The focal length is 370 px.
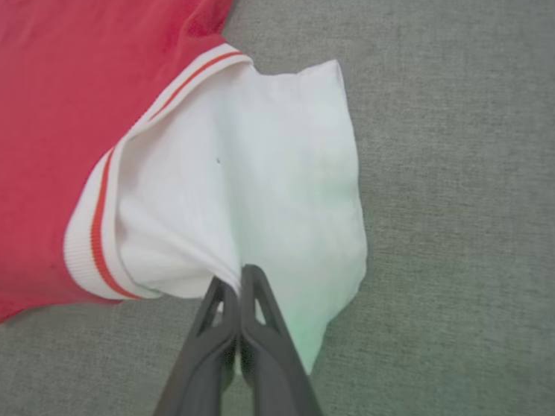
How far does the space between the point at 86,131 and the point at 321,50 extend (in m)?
0.125

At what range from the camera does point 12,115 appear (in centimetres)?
18.3

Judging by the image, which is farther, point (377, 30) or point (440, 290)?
point (377, 30)

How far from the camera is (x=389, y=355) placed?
0.147m

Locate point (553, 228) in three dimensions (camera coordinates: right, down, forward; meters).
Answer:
(0.105, 0.008, 0.152)

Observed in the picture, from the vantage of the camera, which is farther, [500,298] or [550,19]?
[550,19]

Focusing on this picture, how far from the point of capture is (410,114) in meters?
0.173

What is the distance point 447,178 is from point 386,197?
0.026m

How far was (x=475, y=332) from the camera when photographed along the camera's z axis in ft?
0.474

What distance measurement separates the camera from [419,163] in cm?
16.5

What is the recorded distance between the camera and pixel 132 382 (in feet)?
0.514

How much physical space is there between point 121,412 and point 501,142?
20.2 cm

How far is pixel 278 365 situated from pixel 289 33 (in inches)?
6.97

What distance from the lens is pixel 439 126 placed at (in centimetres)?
17.0

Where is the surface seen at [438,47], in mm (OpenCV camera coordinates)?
(76, -76, 184)

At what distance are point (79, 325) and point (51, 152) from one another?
8.7cm

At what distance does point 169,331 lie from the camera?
0.525 feet

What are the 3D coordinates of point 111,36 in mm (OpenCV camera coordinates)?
(-94, -98, 197)

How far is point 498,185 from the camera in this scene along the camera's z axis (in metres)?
0.159

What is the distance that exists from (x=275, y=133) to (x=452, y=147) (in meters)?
0.077
